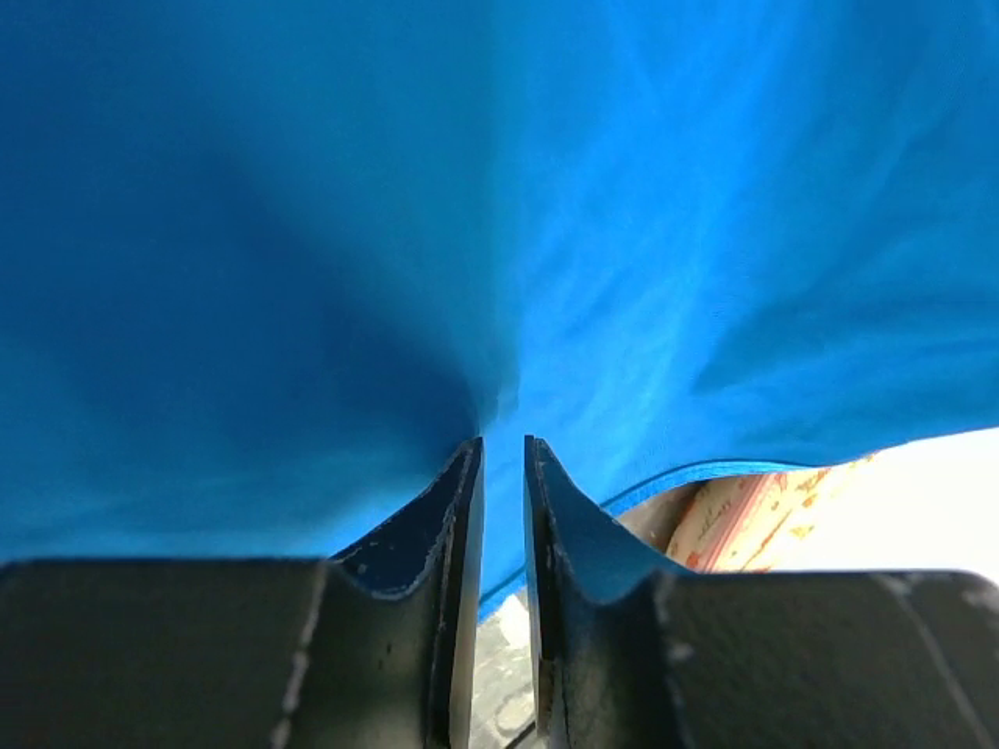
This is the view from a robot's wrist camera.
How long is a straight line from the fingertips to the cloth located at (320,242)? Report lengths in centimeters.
7cm
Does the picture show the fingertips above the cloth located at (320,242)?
no
